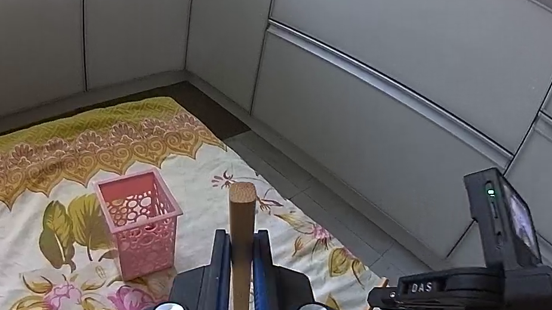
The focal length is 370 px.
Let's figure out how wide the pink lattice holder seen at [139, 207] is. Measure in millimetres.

I'd estimate 75 mm.

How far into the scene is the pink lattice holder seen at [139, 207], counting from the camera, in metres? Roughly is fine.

Approximately 0.43 m.

